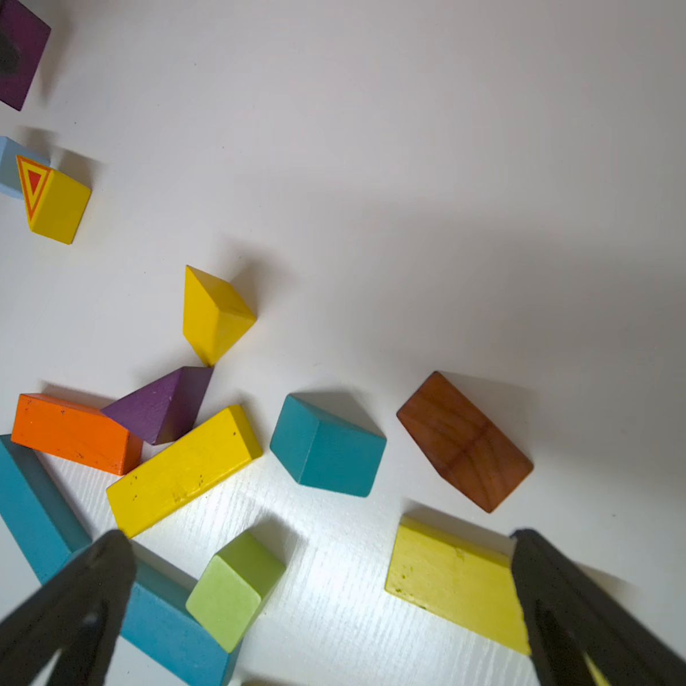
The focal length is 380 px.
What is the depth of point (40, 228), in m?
0.245
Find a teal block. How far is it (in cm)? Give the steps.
Pixel: (324, 449)
Endpoints: (274, 430), (375, 473)
Apparent size = √((375 − 274)² + (473 − 430)²) = 110 px
Physical size ≈ 5.5 cm
Distance = focal length × physical size ÷ apparent size = 380 × 5.5 ÷ 110 = 19.0 cm
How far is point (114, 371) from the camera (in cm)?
24.3
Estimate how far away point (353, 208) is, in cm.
21.2
